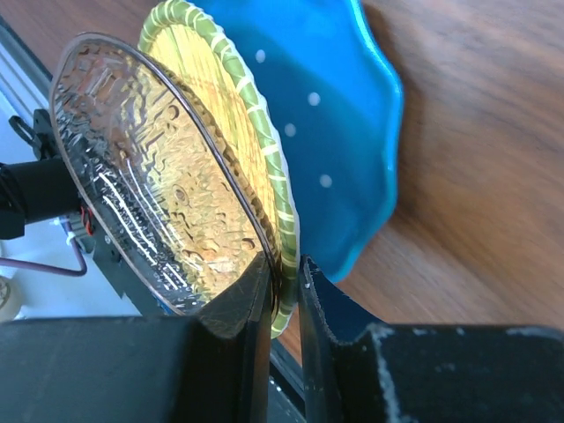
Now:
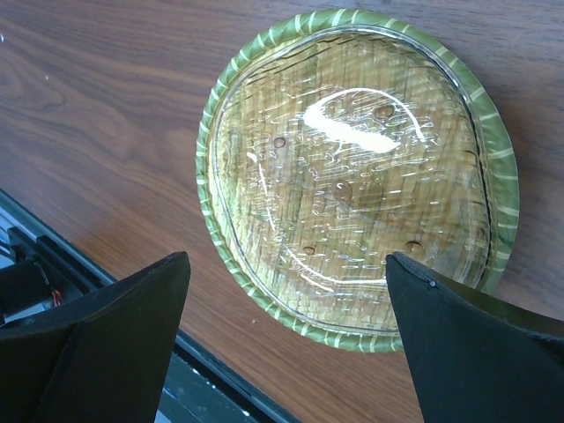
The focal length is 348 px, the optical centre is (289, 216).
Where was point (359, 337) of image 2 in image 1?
out of view
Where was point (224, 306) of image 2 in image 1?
hidden
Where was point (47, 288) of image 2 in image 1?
[77, 202]
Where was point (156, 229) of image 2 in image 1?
hidden
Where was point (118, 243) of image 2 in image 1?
hidden
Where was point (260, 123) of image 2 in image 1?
out of view
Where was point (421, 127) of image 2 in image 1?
out of view
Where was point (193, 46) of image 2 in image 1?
out of view
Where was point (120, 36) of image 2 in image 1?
out of view
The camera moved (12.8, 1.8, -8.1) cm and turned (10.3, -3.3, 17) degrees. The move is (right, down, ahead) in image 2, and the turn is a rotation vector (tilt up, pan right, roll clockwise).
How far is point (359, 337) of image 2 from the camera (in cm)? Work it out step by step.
Match in image 1: out of view, so can't triangulate
Depth ≈ 19.3 cm
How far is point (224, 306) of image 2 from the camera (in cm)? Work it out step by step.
Match in image 1: hidden, so can't triangulate
Depth ≈ 29.2 cm
